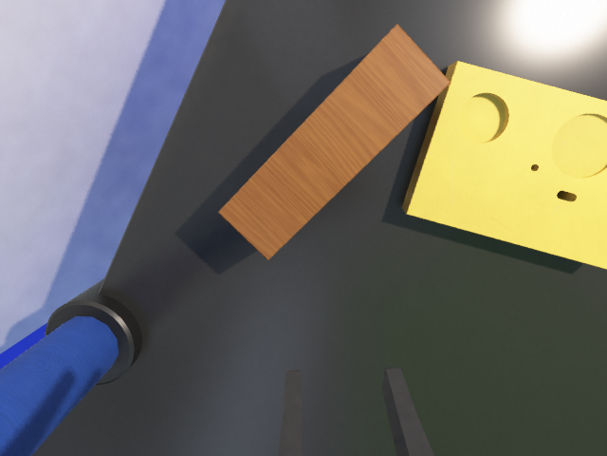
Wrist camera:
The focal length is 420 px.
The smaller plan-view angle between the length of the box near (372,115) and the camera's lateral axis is 45 deg.
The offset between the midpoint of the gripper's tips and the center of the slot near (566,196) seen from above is 0.18 metres.
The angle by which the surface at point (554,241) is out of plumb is 90 deg.
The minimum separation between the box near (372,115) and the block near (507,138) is 0.01 metres.
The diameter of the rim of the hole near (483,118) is 0.04 metres.
